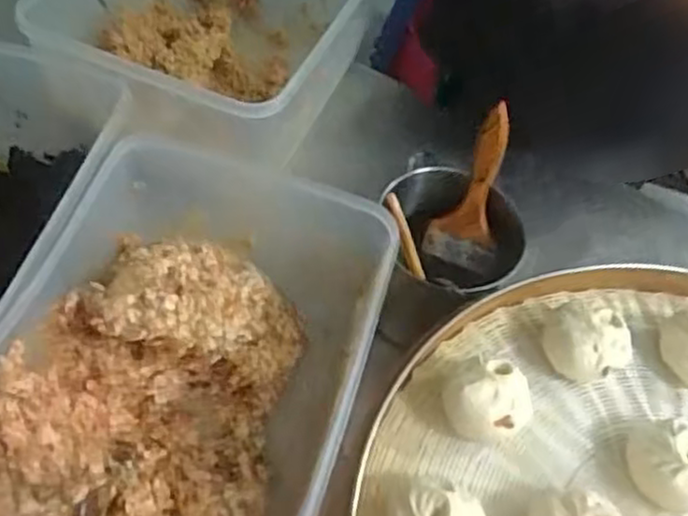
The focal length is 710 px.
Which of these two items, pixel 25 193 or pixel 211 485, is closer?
pixel 211 485

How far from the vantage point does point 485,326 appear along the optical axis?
57.4 cm

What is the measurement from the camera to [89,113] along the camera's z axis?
2.167 ft

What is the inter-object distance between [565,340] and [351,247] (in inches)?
7.13

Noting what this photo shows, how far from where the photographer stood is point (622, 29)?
713 millimetres

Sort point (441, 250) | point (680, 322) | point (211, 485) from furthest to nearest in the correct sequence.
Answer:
point (441, 250) → point (680, 322) → point (211, 485)

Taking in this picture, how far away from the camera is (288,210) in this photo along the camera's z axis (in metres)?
0.589

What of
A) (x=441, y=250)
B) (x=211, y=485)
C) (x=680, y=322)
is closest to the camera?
(x=211, y=485)

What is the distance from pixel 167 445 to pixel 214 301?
11.5cm

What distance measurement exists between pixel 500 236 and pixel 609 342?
0.471 feet

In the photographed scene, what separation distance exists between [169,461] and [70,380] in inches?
3.91

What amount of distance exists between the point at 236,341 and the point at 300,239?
110mm

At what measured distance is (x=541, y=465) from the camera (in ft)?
1.695

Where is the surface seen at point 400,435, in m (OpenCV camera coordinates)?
(0.039, 0.127, 0.512)

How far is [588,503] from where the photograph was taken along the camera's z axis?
0.451 m

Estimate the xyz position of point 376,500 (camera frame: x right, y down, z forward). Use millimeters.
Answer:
(21, 163, 480)

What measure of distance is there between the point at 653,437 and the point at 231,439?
11.90 inches

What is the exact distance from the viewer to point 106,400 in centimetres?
54.7

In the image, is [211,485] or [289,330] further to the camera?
[289,330]

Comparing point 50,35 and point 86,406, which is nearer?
point 86,406

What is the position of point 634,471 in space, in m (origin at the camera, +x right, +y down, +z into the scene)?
(0.195, 0.145, 0.500)

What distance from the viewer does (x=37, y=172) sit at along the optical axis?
69.6 cm

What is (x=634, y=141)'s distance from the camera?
2.437ft
